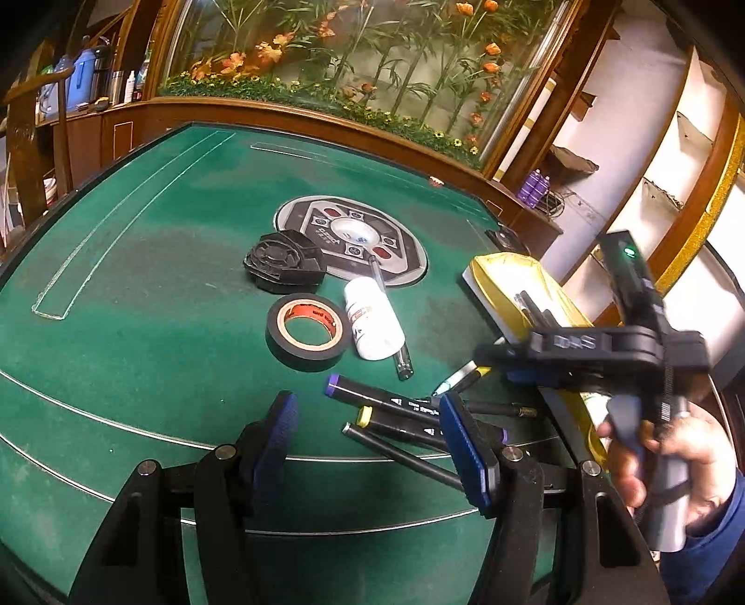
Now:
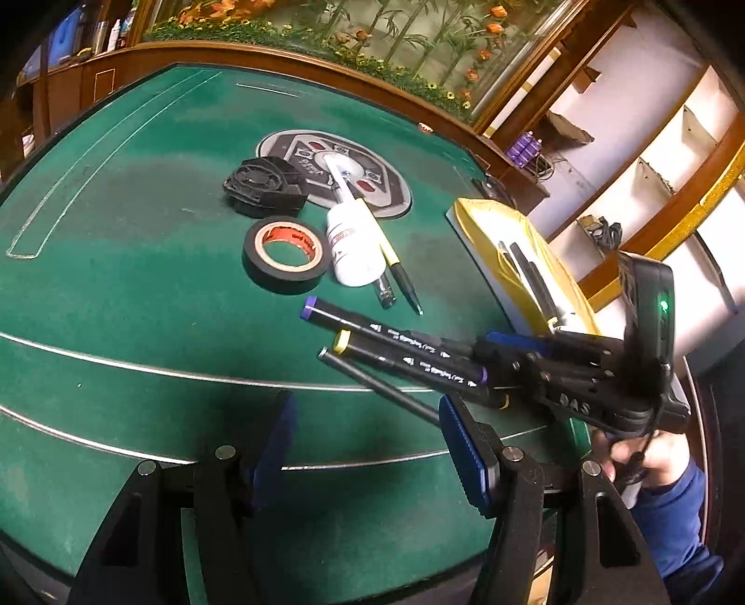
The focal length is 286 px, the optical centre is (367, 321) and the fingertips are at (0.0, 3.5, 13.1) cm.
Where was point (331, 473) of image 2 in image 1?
[351, 538]
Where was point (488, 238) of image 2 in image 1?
[505, 294]
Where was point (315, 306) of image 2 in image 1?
[338, 384]
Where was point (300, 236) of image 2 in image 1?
[320, 312]
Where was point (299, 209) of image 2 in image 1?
[318, 284]
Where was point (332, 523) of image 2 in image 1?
[352, 583]
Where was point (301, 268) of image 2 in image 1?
[322, 347]
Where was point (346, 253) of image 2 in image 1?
[365, 332]
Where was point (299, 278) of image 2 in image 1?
[321, 357]
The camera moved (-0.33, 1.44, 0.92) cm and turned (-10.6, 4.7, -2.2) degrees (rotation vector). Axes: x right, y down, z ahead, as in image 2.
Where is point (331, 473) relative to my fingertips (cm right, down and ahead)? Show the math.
In image 1: (351, 538)
Lens distortion: too large to triangulate
Estimated depth ≈ 13.3 cm
Right of the camera ≈ -1.9 cm
Down from the camera ≈ 7.9 cm
Offset = (right, down, depth) - fingertips = (-1.9, 7.9, 13.3) - (0.0, 3.5, 13.1) = (-1.9, 4.4, 0.2) cm
Is that point where the fingertips would close? no
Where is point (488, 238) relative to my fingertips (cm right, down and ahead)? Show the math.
In image 1: (505, 294)
Lens distortion: small
Corrected for the turn = (505, 294) rotated by (10.6, -4.7, 2.2) degrees = (483, 246)
Disparity in y = 246 - 238 = 8 px, too small to triangulate
Estimated depth ≈ 28.7 cm
Right of the camera ≈ 13.4 cm
Down from the camera ≈ -9.2 cm
Offset = (right, down, depth) - fingertips = (13.4, -9.2, 28.7) - (0.0, 3.5, 13.1) = (13.4, -12.7, 15.6) cm
Is that point where the fingertips would close? no
